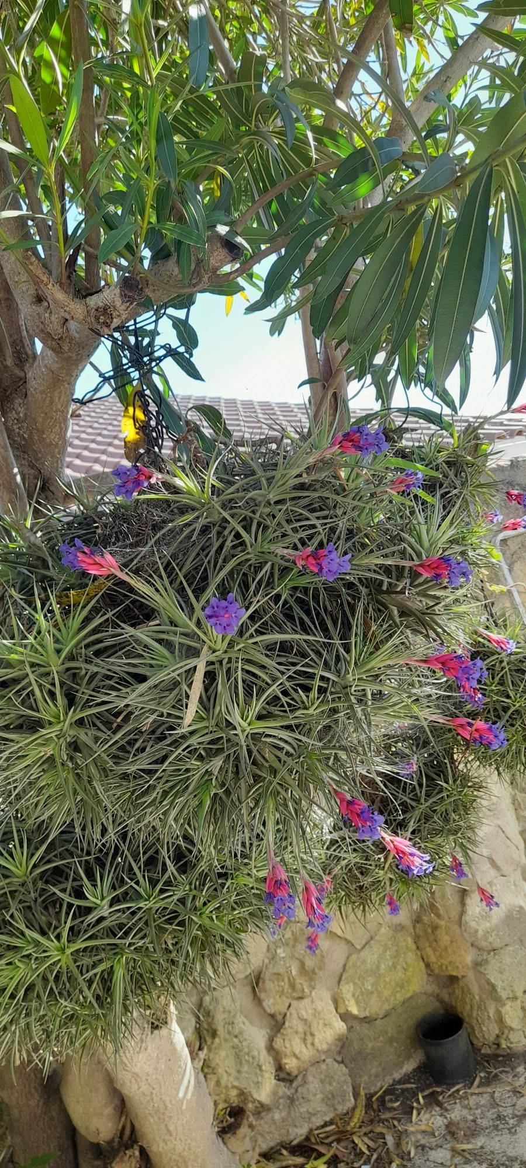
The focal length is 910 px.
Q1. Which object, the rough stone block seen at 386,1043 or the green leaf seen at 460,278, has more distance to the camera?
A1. the rough stone block

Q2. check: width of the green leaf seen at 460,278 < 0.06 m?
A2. yes

